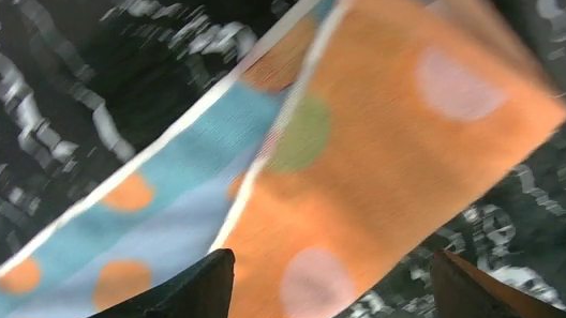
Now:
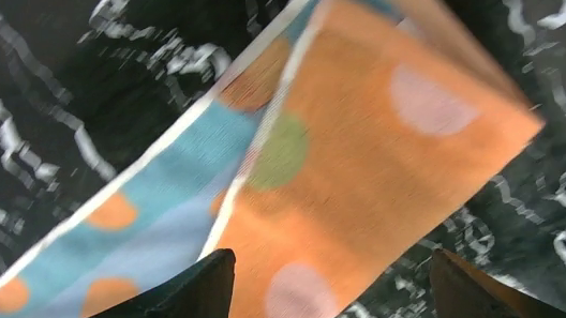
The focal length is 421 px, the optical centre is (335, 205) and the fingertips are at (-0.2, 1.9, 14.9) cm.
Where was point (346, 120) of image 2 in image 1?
[371, 103]
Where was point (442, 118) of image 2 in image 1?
[468, 102]
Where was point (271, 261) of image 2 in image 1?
[288, 246]
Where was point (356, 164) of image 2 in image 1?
[380, 147]
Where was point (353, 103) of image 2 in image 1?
[378, 85]
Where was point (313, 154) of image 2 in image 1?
[336, 137]
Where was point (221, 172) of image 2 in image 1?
[240, 154]
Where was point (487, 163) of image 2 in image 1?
[511, 150]
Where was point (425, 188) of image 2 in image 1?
[448, 174]
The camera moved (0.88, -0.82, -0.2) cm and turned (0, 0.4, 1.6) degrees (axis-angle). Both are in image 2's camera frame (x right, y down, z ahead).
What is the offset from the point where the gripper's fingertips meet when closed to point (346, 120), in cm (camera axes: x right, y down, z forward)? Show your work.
Same point in image 1: (371, 103)
Lens distortion: small
Without the rotation = (371, 103) rotated by (0, -0.4, -1.6) degrees = (365, 102)
Disparity in x = 365 - 346 = 19 px
Pixels from centre = 365 - 335 = 30 px
Depth = (focal length · move right - pixels from centre · move ahead) / disparity = (421 · 0.88 - 30 · (-0.2)) / 19 = (370.48 - (-6)) / 19 = 376.48 / 19 = 19.8 cm
Right of the camera = (x - centre x) · depth / focal length = (346 - 335) · 19.8 / 421 = 0.5 cm
Down from the camera = (y - centre y) · depth / focal length = (120 - 205) · 19.8 / 421 = -4.0 cm
From the fingertips = (right, down, depth) - fingertips = (0.5, -4.0, 19.8) - (-0.2, 1.9, 14.9) = (0.7, -5.9, 4.9) cm
Is that point where the fingertips would close? no
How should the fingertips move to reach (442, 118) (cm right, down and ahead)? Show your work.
Same point in image 1: (468, 102)
Lens distortion: small
Without the rotation = (468, 102) rotated by (0, -0.4, -1.6) degrees = (462, 99)
Disparity in x = 462 - 442 = 20 px
Pixels from centre = 462 - 335 = 127 px
Depth = (focal length · move right - pixels from centre · move ahead) / disparity = (421 · 0.88 - 127 · (-0.2)) / 20 = (370.48 - (-25.4)) / 20 = 395.88 / 20 = 19.8 cm
Right of the camera = (x - centre x) · depth / focal length = (442 - 335) · 19.8 / 421 = 5.0 cm
Down from the camera = (y - centre y) · depth / focal length = (118 - 205) · 19.8 / 421 = -4.1 cm
From the fingertips = (right, down, depth) - fingertips = (5.0, -4.1, 19.8) - (-0.2, 1.9, 14.9) = (5.2, -6.0, 4.9) cm
Is that point where the fingertips would close? no
